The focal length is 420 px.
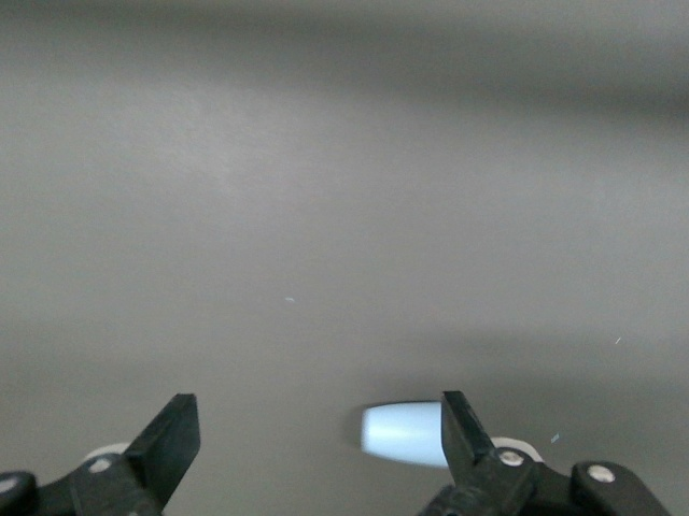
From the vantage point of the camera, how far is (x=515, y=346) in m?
0.560

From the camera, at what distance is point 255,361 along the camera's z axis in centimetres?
56.5

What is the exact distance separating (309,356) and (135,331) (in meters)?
0.239

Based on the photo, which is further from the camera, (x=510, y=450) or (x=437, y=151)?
(x=437, y=151)

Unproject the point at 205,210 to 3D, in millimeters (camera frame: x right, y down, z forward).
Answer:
(-188, -69, 548)

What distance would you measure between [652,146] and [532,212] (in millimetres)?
175

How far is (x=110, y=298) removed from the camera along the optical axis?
22.02 inches

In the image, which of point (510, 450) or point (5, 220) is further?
point (5, 220)

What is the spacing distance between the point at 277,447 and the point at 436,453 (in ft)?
0.710

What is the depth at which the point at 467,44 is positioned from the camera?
52.6 cm

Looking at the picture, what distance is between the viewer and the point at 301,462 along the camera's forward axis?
0.576 meters

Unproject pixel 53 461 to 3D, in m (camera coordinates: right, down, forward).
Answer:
(-0.413, 0.280, 0.581)

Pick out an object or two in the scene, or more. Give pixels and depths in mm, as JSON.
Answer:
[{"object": "cup", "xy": [404, 433], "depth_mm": 522}]

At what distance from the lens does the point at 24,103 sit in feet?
1.765

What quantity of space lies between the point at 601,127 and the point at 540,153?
0.274 feet

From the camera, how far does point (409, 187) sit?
54.3cm

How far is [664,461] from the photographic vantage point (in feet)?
1.873
